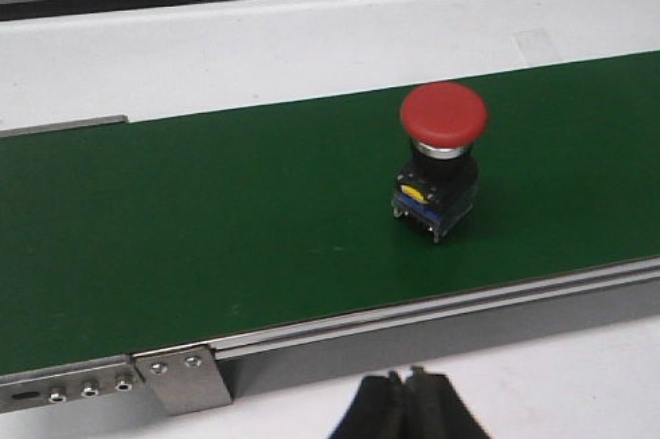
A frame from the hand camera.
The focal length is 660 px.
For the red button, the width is 3.7 centimeters.
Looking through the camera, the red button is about 28.4 centimeters away.
